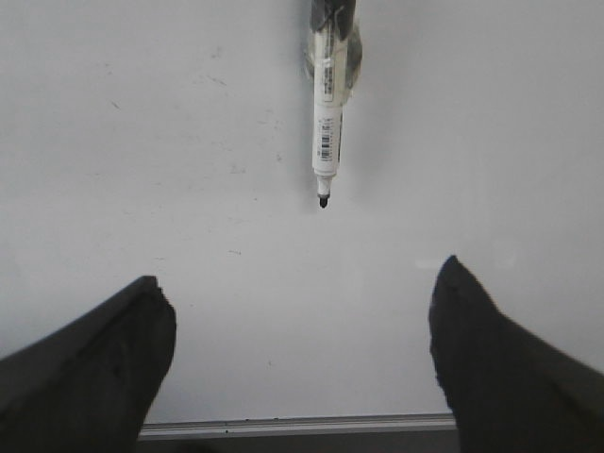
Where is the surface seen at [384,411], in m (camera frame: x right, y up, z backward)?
(0.065, -0.163, -0.369)

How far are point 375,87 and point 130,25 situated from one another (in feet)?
0.420

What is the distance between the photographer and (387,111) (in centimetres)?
25.5

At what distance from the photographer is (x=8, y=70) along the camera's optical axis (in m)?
0.239

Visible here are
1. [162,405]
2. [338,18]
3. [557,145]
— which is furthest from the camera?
[162,405]

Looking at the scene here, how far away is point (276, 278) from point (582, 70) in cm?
21.2

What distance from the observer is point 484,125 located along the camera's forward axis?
0.261 m

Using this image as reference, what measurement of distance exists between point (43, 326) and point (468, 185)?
0.950 feet

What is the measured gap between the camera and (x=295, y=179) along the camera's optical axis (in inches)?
10.69

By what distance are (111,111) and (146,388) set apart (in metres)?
0.193

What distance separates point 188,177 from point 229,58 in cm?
7.3

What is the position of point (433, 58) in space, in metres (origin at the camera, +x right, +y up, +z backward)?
(0.068, 0.077, -0.243)

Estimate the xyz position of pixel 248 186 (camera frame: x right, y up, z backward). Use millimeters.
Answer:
(-32, 11, -273)

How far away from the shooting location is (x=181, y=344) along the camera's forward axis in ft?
1.069

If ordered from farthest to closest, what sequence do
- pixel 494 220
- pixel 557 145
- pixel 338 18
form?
pixel 494 220 → pixel 557 145 → pixel 338 18

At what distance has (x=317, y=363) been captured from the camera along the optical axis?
0.339 meters

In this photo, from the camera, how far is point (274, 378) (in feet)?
1.132

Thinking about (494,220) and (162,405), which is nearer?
(494,220)

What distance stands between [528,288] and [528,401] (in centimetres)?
26.6

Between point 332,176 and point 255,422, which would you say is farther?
point 255,422

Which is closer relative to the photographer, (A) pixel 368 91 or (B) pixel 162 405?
(A) pixel 368 91

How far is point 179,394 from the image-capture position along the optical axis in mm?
349

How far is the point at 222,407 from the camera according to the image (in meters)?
0.357
